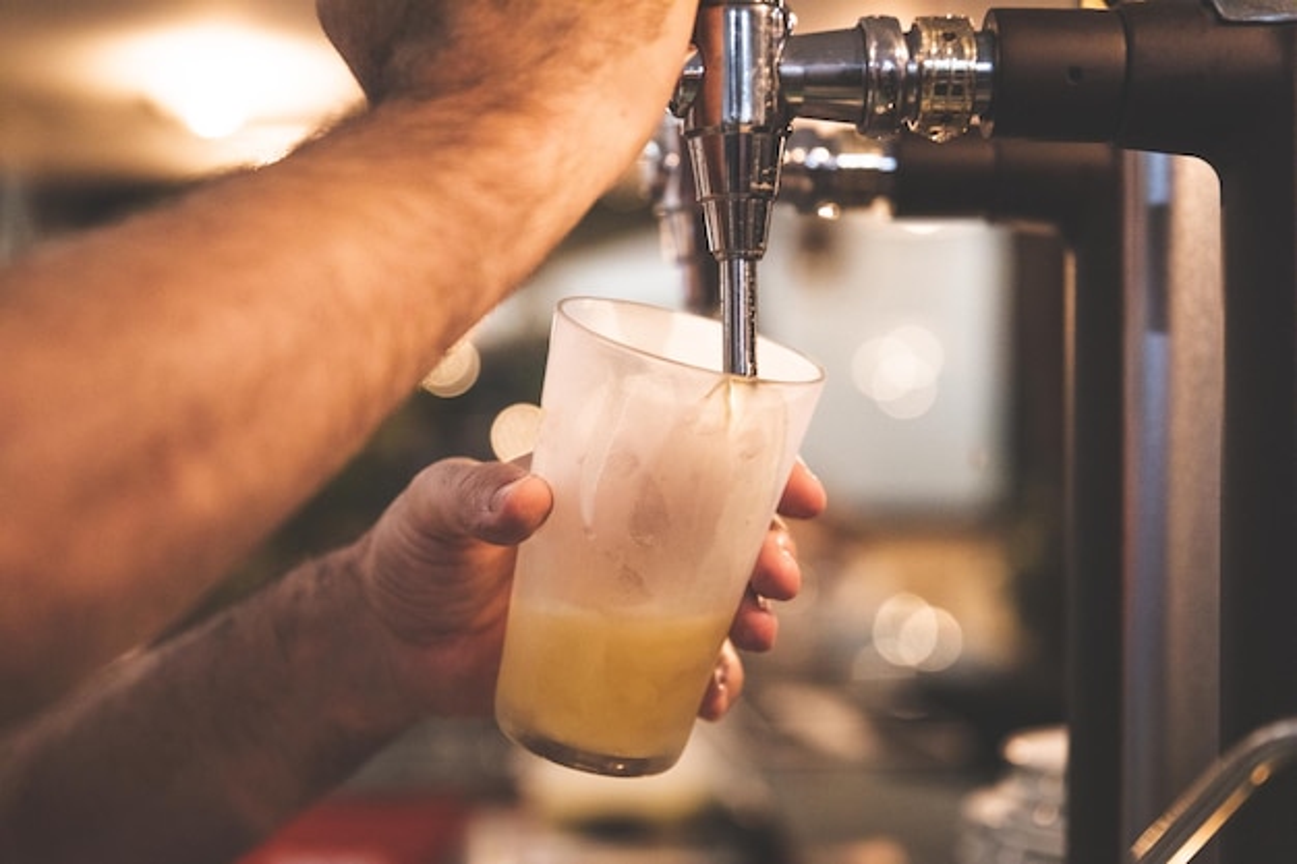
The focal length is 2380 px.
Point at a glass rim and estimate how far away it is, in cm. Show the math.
Location: (699, 320)
Endpoints: (558, 305), (823, 378)
Size in pixels = √((823 − 558)² + (378 − 305)²) = 275 px
Real size ≈ 8.8 cm
Distance from the camera = focal length × real size / size in pixels = 2380 × 8.8 / 275 = 76.2 cm
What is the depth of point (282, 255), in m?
0.59
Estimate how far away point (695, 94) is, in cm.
67.9
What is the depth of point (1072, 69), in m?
0.69
